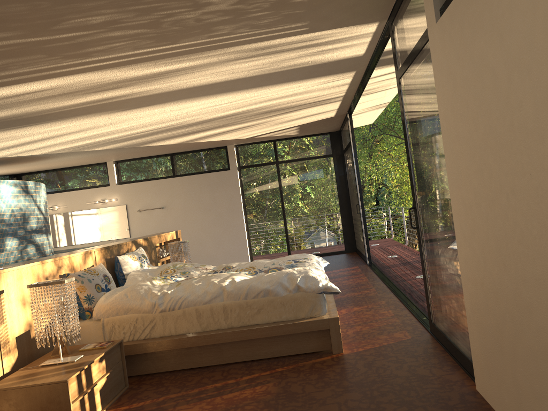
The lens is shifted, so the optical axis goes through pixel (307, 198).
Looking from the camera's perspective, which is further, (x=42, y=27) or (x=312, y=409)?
(x=312, y=409)

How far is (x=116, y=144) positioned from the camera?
17.0ft

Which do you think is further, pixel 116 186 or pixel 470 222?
pixel 116 186

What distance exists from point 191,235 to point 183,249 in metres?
3.62

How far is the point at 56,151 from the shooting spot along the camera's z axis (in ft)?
15.4

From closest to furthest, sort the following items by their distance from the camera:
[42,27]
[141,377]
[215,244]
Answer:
1. [42,27]
2. [141,377]
3. [215,244]

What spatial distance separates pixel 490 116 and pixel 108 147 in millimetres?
4429

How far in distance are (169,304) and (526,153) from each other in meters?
2.85

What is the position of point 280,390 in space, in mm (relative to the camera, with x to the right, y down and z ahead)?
(-170, 1201, 2960)

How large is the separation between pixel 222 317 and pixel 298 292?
0.61 metres

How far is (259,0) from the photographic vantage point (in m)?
2.72

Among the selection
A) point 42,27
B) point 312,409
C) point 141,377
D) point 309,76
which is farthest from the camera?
point 309,76

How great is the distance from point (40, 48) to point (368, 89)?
4.44 metres

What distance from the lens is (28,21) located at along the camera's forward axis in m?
2.22

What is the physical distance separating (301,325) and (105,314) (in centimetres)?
152

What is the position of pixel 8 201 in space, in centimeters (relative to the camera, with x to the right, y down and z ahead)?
(-284, 3, 450)

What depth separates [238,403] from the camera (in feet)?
9.32

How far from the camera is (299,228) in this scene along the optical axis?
9.63 meters

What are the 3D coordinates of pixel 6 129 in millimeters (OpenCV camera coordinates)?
(-2312, -528, 3635)

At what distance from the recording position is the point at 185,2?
2.48 meters

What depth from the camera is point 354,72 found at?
5.11 meters

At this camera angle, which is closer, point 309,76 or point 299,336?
point 299,336

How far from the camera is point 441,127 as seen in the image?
8.56ft
